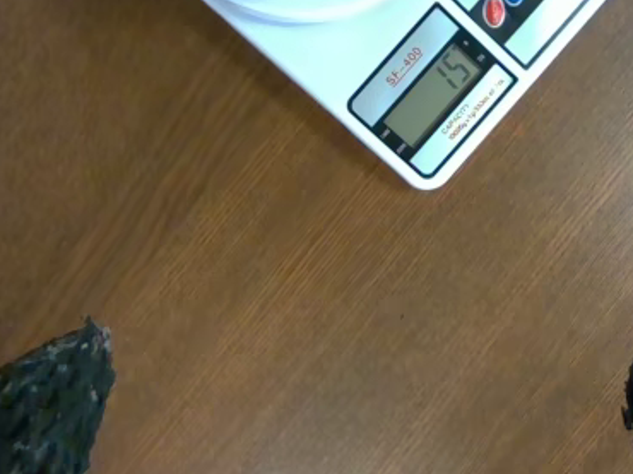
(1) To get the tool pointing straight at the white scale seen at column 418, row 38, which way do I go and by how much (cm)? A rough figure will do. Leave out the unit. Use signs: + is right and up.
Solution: [2, 1]
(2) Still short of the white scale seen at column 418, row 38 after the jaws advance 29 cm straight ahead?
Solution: No.
